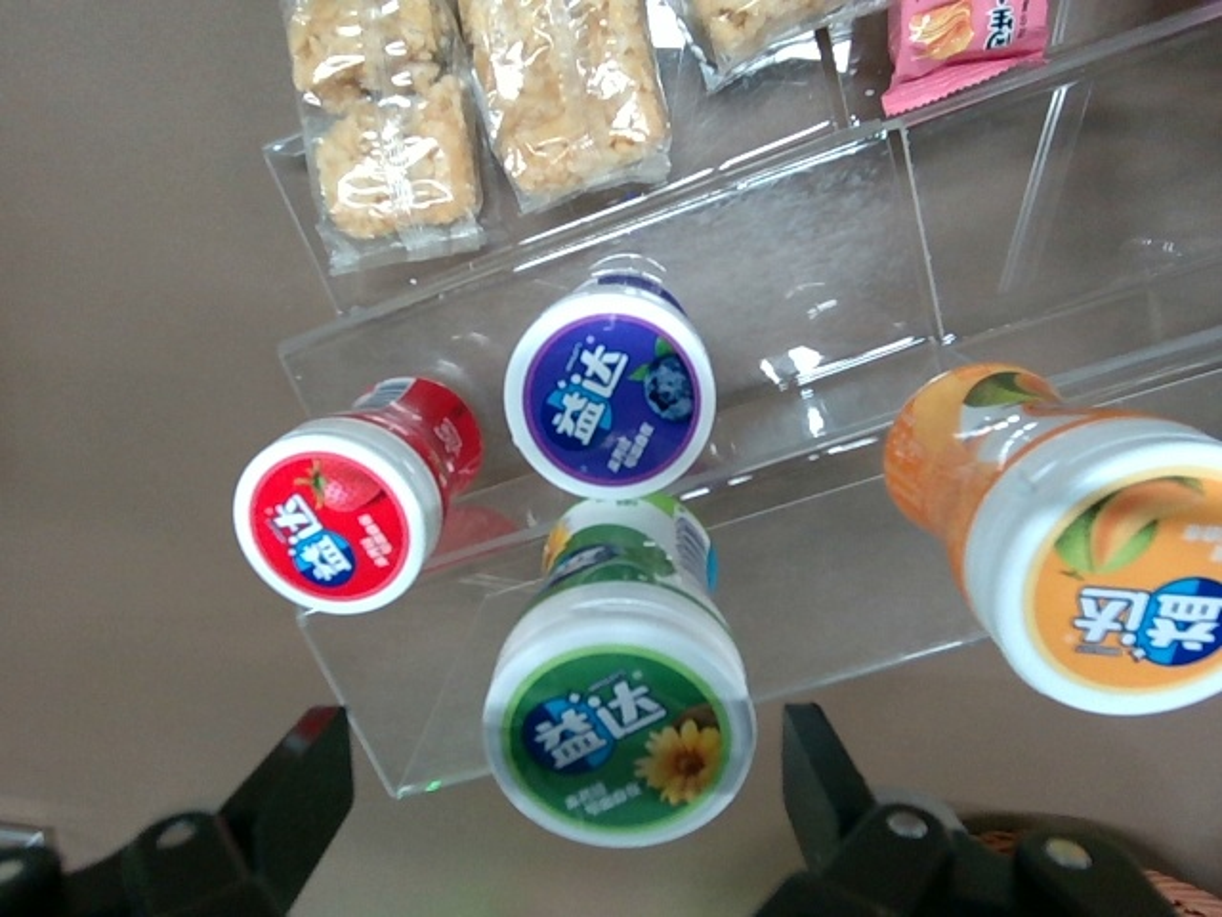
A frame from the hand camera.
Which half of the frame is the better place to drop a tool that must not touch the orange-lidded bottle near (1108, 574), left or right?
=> left
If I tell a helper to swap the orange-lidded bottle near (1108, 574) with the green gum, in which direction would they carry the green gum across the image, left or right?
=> right
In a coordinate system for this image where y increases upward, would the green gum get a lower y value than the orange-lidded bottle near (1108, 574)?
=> yes
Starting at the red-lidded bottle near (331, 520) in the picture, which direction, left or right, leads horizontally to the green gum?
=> right
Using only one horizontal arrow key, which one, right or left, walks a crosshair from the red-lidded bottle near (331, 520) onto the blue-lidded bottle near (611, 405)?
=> right
